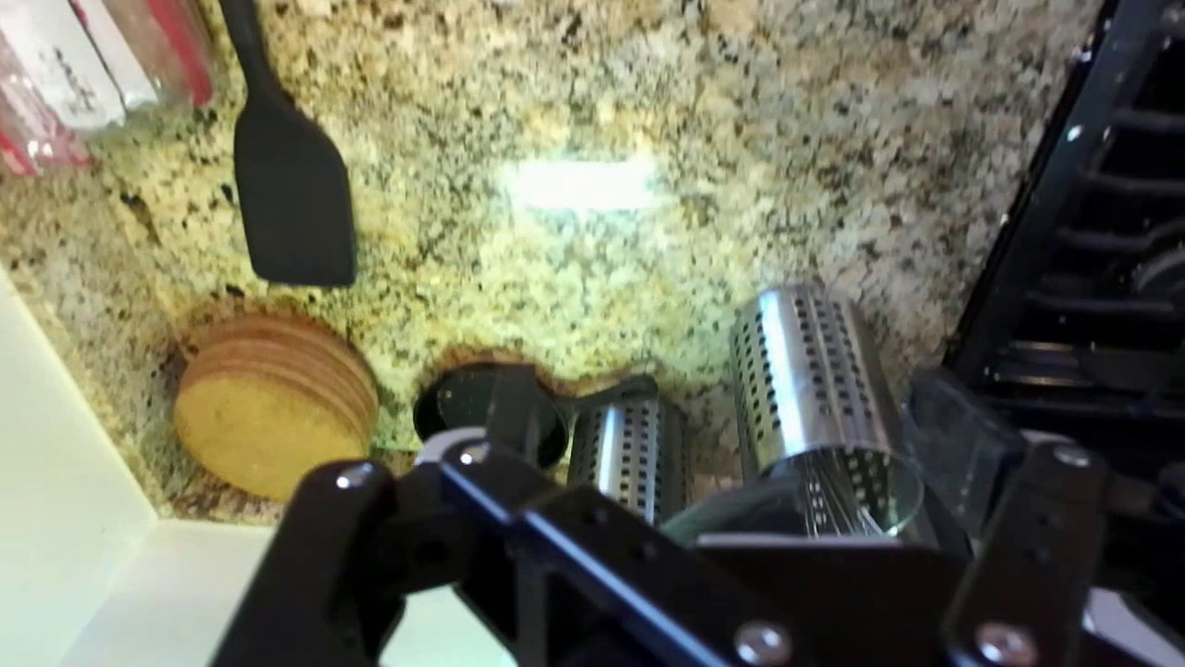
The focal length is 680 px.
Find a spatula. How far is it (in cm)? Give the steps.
Location: (295, 190)
Edges: (234, 151), (327, 136)
Size in pixels = sqrt((327 - 234)^2 + (151 - 136)^2) = 94 px
Physical size ≈ 7.9 cm
Distance from the camera = focal length * physical size / size in pixels = 680 * 7.9 / 94 = 57.1 cm
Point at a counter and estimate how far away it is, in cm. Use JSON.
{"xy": [704, 333], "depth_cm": 62.5}
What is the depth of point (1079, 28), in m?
0.441
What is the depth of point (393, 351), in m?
0.672
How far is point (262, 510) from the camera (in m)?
0.700
